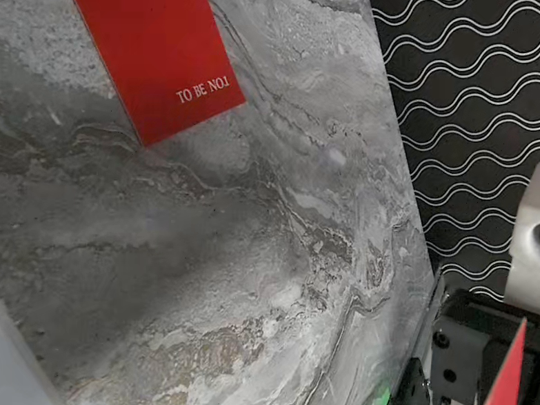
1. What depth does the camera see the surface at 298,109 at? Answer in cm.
Somewhere near 40.4 centimetres.
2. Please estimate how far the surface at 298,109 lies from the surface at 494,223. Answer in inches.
Estimated: 14.8 inches.
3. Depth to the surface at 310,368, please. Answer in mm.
Looks like 358 millimetres.
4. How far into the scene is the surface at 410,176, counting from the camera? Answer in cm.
The camera is 62.6 centimetres from the surface at 410,176.
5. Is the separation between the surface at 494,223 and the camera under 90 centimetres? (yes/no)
yes
